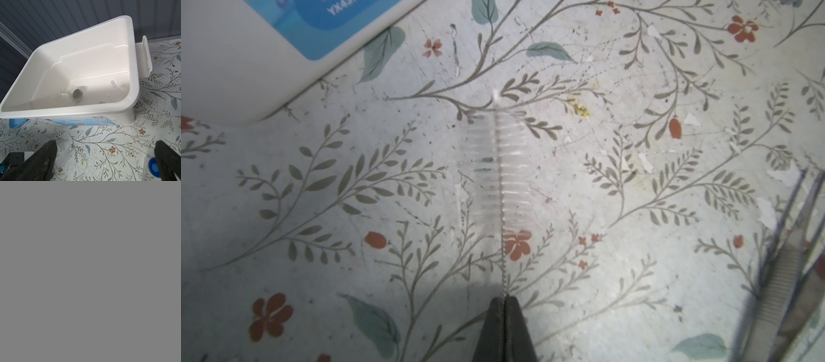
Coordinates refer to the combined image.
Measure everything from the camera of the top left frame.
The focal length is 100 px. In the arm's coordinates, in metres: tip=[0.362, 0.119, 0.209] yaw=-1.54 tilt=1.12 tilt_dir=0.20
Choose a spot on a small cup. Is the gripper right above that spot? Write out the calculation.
Small cup: pixel (77, 94)
Spot straight below the gripper: (131, 158)
Offset right in the image ~ -0.164 m
Offset up in the image ~ 0.192 m
Image right, in the arm's axes = (cos(yaw), sin(yaw)) = (cos(-1.54), sin(-1.54)) = (0.031, -1.000)
Image up, in the arm's axes = (-sin(yaw), cos(yaw)) = (1.000, 0.031)
Move = offset right * image right + offset up * image up = -0.164 * (0.031, -1.000) + 0.192 * (1.000, 0.031) = (0.187, 0.170) m
Goal = tip + move = (0.362, 0.119) + (0.187, 0.170) = (0.549, 0.289) m
Length of the move = sqrt(0.187**2 + 0.170**2) = 0.253 m
Lined up (within 0.02 m)? 0.253 >= 0.02, so no
